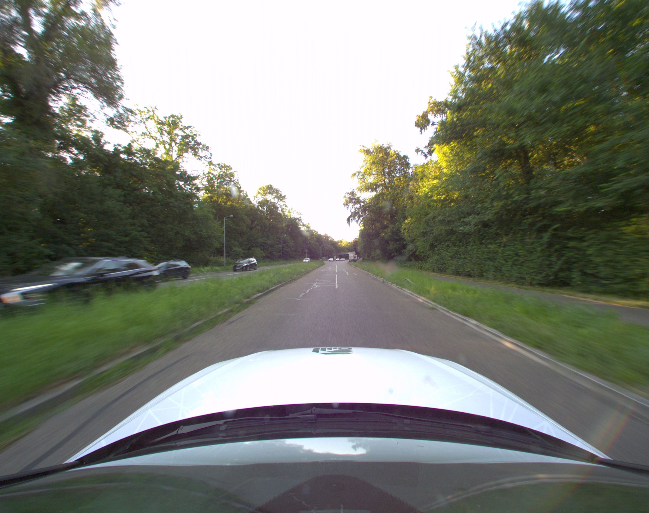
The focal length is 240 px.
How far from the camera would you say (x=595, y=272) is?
27.2 ft

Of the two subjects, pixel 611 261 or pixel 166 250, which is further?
pixel 166 250

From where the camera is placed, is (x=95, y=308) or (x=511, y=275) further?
(x=511, y=275)

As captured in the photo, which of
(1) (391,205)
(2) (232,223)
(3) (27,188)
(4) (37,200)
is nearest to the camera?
(3) (27,188)

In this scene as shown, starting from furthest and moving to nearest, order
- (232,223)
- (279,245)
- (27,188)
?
1. (279,245)
2. (232,223)
3. (27,188)

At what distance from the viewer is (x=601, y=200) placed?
24.5 ft

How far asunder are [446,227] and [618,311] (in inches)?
406

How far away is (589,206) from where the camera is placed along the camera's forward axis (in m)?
7.49

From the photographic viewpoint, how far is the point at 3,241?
13.9 metres

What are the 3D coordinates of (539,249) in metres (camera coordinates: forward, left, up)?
(9.83, -8.53, 0.21)

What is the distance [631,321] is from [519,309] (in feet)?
5.71

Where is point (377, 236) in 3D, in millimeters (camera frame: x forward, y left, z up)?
(40931, -8151, 3050)

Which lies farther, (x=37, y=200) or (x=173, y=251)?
(x=173, y=251)

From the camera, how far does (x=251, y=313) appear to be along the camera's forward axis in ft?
22.2

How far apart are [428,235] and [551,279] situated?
11553 millimetres

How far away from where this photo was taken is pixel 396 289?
11.3m

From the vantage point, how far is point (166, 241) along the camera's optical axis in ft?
88.2

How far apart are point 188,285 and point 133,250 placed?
1892cm

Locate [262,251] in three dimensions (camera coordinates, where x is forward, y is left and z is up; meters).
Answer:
(58.69, 16.12, 0.85)

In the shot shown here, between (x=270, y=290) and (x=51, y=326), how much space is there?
737 cm

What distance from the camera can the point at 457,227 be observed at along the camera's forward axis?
14503 millimetres

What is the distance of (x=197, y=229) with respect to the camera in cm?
2854

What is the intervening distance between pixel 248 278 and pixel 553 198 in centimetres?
1326
